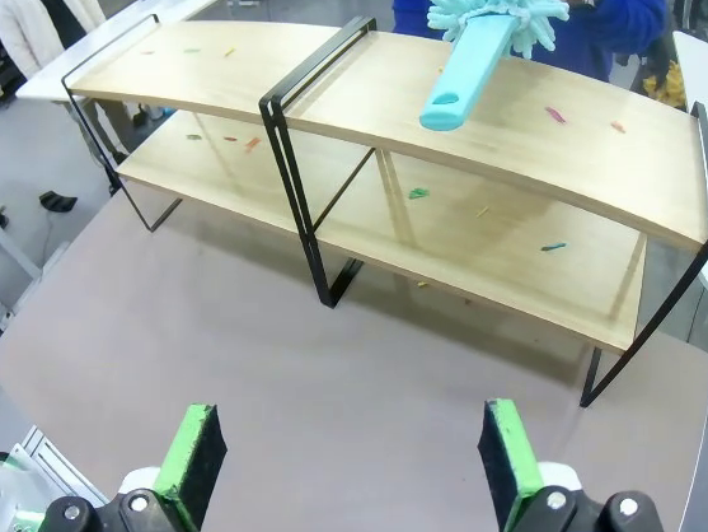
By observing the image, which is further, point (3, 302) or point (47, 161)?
point (47, 161)

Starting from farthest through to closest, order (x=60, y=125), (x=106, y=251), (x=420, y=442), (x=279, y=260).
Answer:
1. (x=60, y=125)
2. (x=106, y=251)
3. (x=279, y=260)
4. (x=420, y=442)

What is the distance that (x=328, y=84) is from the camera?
17.26 inches

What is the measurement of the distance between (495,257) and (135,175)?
0.57 m

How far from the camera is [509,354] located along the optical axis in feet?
2.00

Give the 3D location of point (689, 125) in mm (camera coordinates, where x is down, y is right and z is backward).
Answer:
(-145, 337, -362)

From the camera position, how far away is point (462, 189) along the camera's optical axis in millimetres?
583

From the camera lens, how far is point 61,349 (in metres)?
0.70

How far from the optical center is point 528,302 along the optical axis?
0.47 m

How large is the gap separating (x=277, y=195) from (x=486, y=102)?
0.32 m

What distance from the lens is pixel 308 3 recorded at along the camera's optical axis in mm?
3152

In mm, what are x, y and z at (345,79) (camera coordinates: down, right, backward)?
(-189, -8, -441)

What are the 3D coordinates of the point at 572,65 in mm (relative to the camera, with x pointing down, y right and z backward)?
(-340, 368, -667)

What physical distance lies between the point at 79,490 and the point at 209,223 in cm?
57.4

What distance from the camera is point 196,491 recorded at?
102mm

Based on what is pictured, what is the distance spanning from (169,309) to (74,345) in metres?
0.20

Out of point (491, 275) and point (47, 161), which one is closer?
point (491, 275)

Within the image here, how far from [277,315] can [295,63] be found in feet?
1.23

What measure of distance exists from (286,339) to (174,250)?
0.983 feet

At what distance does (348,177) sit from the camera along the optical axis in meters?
0.62

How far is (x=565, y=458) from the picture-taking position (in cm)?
51.4

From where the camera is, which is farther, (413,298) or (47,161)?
(47,161)

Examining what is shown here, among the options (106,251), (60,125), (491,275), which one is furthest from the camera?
(60,125)
